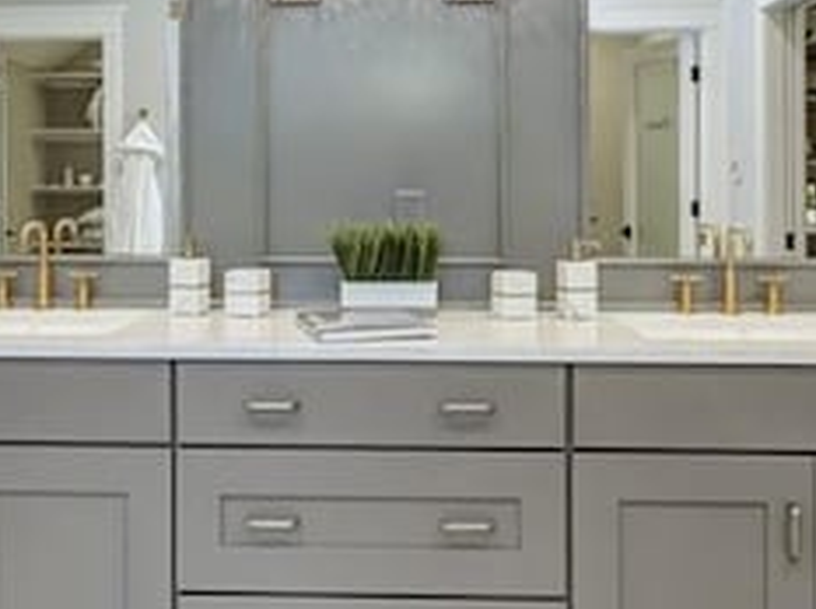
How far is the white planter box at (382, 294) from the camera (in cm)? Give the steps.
Endpoints: (339, 297), (438, 296)
Real size: about 24.0 cm
Apparent size = sqrt((438 - 339)^2 + (297 - 296)^2) = 99 px
Focal length: about 1130 px
Depth = focal length * real size / apparent size = 1130 * 24.0 / 99 = 273.9 cm
